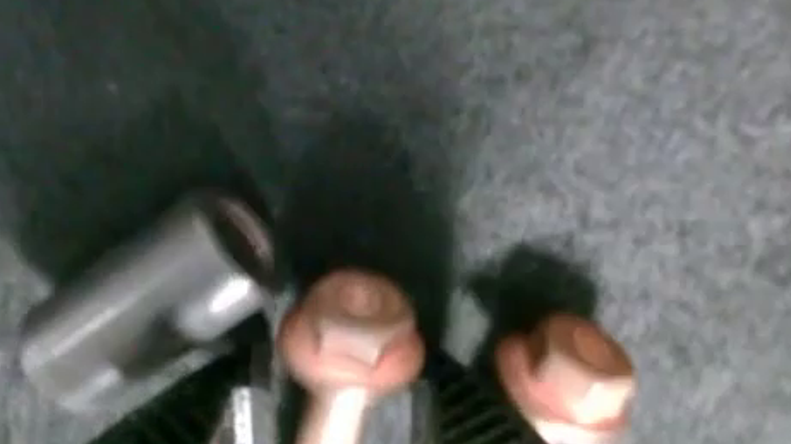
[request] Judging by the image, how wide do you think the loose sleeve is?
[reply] 0.7 in.
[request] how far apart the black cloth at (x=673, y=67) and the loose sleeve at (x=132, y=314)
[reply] 3.1 in.
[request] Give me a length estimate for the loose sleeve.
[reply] 1.7 in.
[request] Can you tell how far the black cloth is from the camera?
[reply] 3.8 in.
